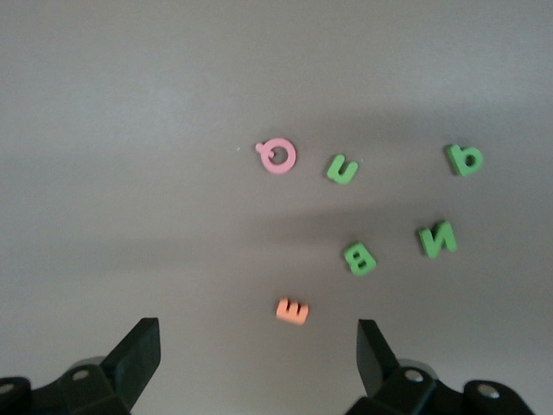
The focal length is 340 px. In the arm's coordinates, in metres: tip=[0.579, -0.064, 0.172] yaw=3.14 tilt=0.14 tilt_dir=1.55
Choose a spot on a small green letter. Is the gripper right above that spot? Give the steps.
Small green letter: pixel (359, 259)
Where the gripper would land: (269, 231)
Offset right in the image ~ 0.091 m
Offset up in the image ~ -0.030 m
Image right, in the arm's axes = (cos(yaw), sin(yaw)) = (cos(3.14), sin(3.14)) = (-1.000, 0.002)
Image up, in the arm's axes = (-sin(yaw), cos(yaw)) = (-0.002, -1.000)
Move = offset right * image right + offset up * image up = 0.091 * (-1.000, 0.002) + (-0.030) * (-0.002, -1.000) = (-0.091, 0.030) m
New position = tip + move = (0.579, -0.064) + (-0.091, 0.030) = (0.488, -0.034) m
Distance to move = sqrt((-0.091)**2 + 0.030**2) = 0.096 m
Lined up (within 0.02 m)? 0.096 >= 0.02, so no
